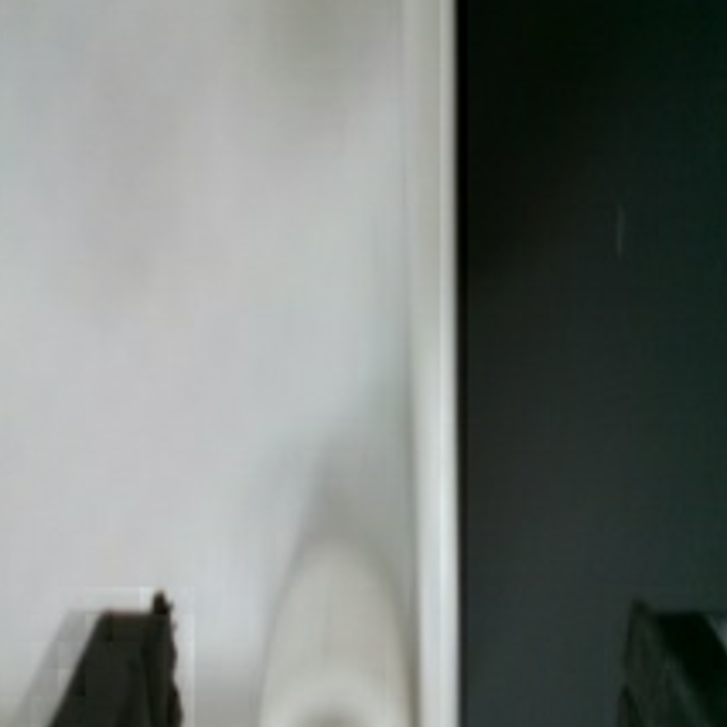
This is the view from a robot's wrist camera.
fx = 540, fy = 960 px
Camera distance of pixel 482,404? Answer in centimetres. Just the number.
13.4
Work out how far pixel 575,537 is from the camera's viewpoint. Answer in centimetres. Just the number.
14.0
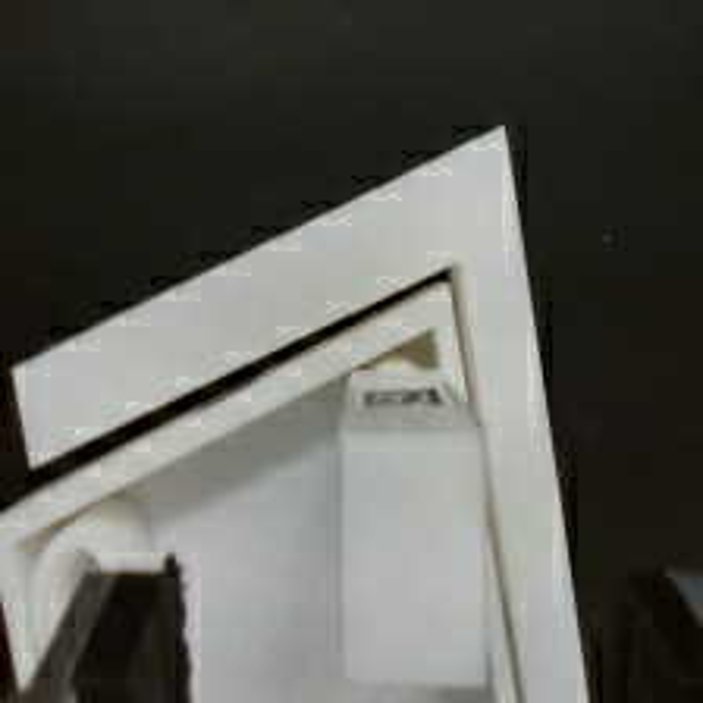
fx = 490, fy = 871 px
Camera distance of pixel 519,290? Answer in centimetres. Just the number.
16.0
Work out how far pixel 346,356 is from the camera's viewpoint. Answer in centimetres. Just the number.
16.3
